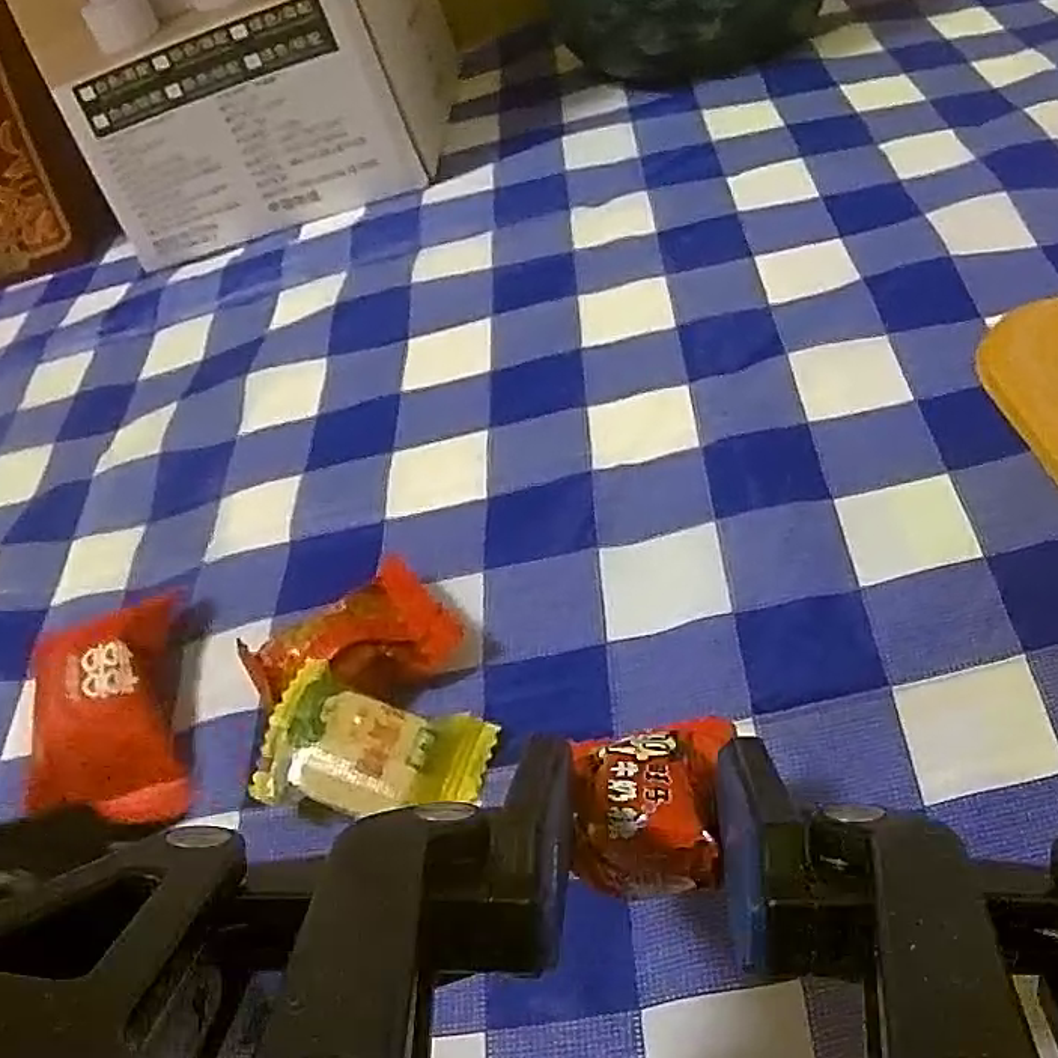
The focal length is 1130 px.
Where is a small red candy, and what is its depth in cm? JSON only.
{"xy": [643, 802], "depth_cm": 12.8}
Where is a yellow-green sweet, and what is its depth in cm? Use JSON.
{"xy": [367, 757], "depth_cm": 20.9}
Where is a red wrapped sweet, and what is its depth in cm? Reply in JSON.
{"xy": [363, 640], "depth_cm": 23.1}
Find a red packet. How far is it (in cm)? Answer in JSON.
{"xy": [100, 705], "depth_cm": 22.2}
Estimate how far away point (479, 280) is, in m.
0.36
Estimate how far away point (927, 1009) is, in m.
0.07
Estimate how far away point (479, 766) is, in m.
0.22
